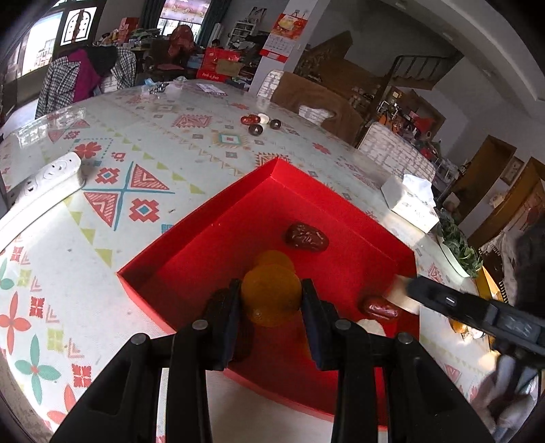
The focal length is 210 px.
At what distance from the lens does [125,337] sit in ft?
0.333

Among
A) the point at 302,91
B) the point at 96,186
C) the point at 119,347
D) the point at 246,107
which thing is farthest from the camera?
the point at 302,91

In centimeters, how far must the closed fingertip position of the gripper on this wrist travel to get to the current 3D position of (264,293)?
2.8

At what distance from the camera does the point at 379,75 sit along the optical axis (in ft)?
10.130

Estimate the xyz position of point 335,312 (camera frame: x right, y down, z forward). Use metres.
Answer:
(0.030, 0.038, 0.089)

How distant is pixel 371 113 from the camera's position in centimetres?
225.1

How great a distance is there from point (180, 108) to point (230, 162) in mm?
231

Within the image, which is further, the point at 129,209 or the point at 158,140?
the point at 158,140

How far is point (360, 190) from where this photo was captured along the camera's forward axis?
0.393m

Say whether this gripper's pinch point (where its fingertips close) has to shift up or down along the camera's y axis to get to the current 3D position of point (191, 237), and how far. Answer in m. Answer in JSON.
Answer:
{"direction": "up", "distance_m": 0.029}

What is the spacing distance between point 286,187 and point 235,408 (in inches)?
10.10

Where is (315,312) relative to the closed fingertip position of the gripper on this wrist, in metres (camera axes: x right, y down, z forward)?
(0.020, 0.002, -0.044)

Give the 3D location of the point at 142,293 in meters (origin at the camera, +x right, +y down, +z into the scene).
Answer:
(-0.093, 0.046, 0.125)

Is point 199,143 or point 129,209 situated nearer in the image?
point 129,209

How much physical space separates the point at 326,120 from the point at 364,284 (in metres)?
0.782

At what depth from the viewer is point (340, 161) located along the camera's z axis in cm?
46.4

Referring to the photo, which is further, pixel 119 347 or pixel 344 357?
pixel 119 347

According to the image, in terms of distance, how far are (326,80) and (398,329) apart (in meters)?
4.037

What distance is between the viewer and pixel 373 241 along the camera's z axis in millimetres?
267

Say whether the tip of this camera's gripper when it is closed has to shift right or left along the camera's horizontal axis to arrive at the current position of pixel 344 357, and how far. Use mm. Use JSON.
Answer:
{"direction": "right", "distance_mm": 26}

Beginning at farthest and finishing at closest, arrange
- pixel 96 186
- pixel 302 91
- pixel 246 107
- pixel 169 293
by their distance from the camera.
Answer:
1. pixel 302 91
2. pixel 246 107
3. pixel 96 186
4. pixel 169 293

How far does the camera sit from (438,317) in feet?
0.764

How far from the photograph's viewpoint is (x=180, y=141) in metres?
0.276

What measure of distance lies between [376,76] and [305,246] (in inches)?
181.60

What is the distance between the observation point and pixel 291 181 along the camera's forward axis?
0.901 ft

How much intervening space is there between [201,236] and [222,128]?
262 millimetres

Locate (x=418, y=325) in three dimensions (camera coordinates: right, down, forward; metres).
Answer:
(0.147, 0.096, 0.156)
